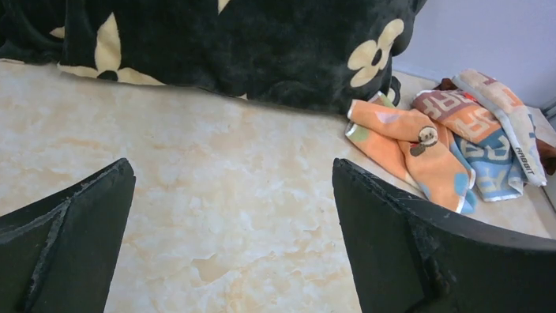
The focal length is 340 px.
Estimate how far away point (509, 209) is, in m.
0.57
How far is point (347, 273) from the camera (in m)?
0.42
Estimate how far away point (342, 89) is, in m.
0.53
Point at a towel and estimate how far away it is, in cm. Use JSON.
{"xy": [488, 91], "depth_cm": 60.6}
